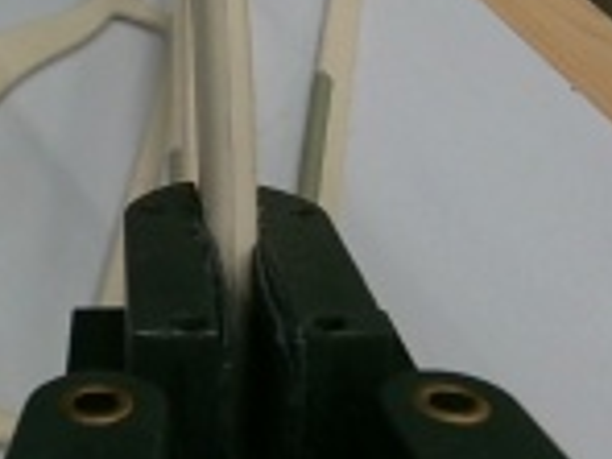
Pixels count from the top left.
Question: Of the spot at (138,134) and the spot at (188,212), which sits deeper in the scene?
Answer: spot at (138,134)

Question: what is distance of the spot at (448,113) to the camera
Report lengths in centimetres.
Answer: 32.0

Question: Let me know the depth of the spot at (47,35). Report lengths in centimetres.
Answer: 26.2

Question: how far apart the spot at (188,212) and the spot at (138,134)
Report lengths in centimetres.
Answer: 15.6

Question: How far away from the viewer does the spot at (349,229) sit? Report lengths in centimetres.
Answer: 27.1

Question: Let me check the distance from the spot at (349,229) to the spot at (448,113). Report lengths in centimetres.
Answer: 7.2

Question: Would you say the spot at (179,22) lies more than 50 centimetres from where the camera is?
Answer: Nope

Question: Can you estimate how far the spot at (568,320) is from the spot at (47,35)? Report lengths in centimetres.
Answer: 17.8

